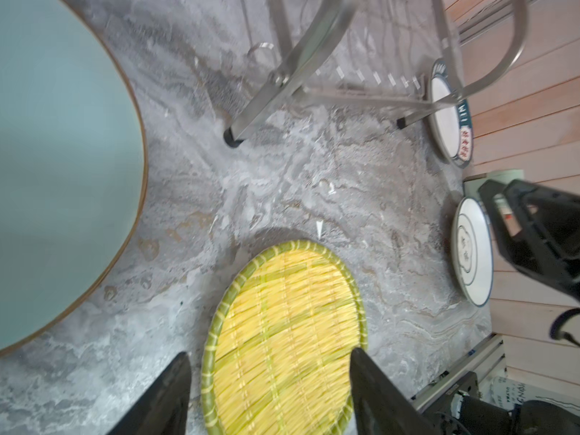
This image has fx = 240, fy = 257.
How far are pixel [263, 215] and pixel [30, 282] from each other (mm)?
In the real scene, pixel [263, 215] and pixel [30, 282] are separated by 159 millimetres, point to point.

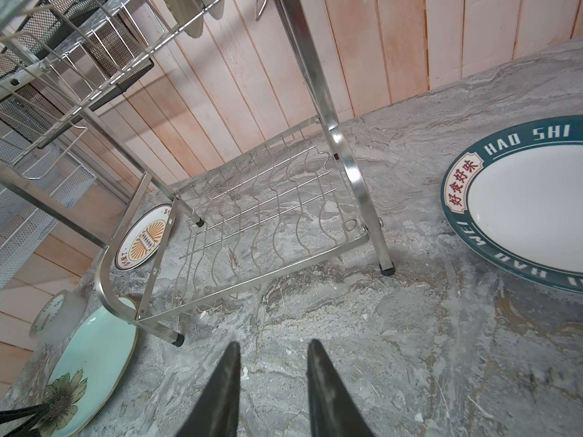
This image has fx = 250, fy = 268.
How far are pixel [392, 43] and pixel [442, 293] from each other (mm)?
In the real scene, pixel [392, 43] and pixel [442, 293] are separated by 398 millimetres, point to point.

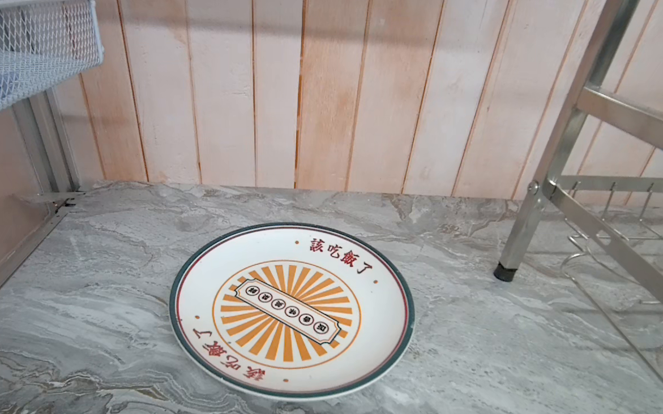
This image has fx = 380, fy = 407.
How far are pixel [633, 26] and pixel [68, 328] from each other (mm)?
In the real scene, pixel [633, 26] and pixel [68, 328] are separated by 595 millimetres, point to point.

